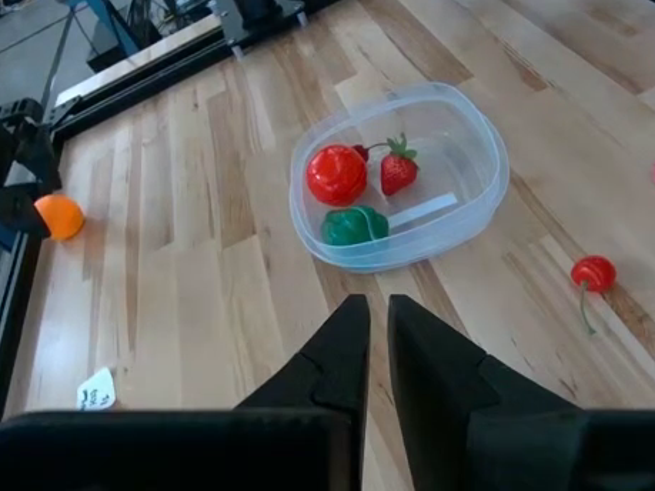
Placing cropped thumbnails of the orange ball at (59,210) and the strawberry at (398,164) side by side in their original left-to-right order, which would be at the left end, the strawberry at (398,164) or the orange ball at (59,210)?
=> The orange ball.
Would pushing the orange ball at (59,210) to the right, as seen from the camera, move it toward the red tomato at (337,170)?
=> Yes.
